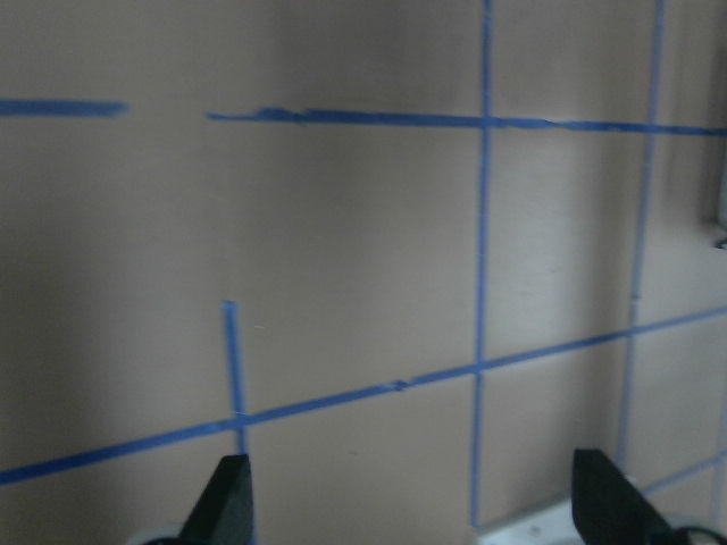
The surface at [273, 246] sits 41.3 cm from the camera.
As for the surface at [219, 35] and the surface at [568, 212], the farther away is the surface at [568, 212].
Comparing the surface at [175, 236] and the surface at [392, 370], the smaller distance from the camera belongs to the surface at [175, 236].
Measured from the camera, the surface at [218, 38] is 36.5 cm away.
